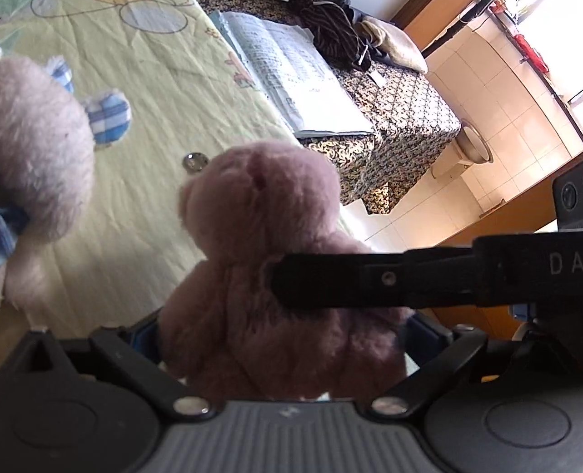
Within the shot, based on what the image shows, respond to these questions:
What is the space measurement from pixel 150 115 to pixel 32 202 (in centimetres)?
12.0

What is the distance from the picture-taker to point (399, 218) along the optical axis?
1.606 metres

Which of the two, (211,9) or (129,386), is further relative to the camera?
(211,9)

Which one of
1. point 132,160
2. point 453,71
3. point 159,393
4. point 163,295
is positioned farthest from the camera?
point 453,71

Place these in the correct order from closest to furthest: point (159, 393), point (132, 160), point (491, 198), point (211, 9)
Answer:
point (159, 393) → point (132, 160) → point (211, 9) → point (491, 198)

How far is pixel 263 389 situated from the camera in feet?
0.361

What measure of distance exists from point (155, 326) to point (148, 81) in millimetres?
179

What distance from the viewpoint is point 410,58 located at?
82.5 centimetres

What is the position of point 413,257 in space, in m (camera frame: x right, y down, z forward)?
(0.037, 0.007, 0.099)

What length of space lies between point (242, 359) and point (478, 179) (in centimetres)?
249.4

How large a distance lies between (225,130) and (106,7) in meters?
0.177

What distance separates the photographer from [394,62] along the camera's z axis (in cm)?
79.5

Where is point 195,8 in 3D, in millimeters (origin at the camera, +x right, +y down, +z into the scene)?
(-97, -227, 273)

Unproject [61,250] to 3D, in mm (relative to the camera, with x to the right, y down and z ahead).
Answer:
(-110, 8, 134)

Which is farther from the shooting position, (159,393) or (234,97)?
(234,97)

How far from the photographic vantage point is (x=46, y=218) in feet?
0.339

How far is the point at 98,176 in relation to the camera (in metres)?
0.160

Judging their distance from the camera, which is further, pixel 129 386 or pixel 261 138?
pixel 261 138

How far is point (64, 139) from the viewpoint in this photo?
0.315 feet

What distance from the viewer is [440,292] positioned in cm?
9.1

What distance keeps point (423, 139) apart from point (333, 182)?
736mm

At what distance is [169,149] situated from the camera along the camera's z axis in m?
0.192

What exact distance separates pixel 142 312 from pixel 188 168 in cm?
9.0
